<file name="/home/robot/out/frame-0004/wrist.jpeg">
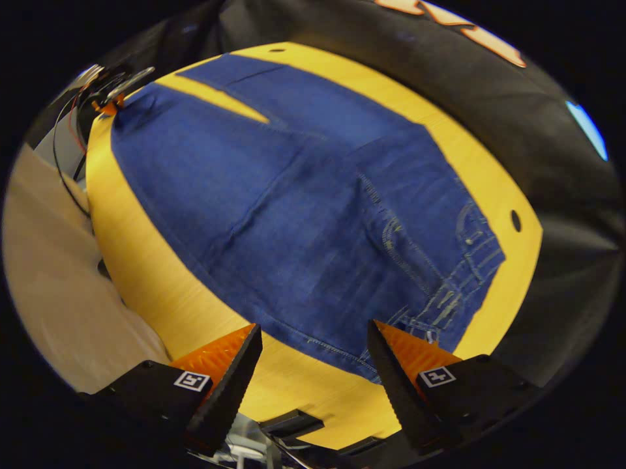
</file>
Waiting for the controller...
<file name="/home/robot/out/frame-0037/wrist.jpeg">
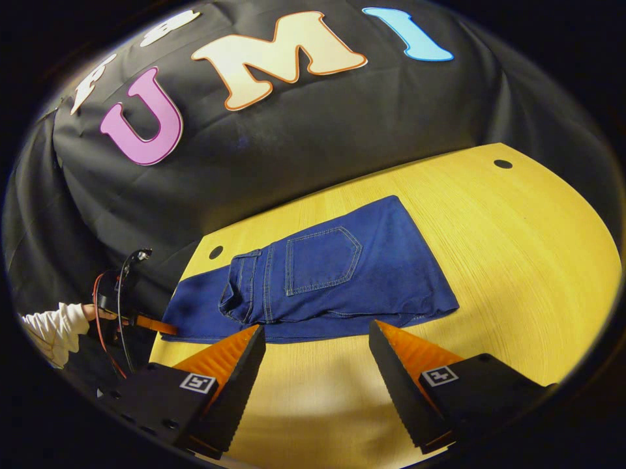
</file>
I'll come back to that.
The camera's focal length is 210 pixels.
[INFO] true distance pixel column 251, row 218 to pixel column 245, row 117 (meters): 0.347
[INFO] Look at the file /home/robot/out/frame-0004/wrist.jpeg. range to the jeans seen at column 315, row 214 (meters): 0.239
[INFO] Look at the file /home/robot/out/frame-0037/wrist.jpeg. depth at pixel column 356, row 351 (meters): 0.229
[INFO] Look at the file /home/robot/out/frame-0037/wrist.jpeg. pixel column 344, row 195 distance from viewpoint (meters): 0.531
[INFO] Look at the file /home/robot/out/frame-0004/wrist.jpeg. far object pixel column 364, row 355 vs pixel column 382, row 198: pixel column 382, row 198
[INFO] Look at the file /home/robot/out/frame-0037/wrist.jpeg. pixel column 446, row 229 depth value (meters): 0.317
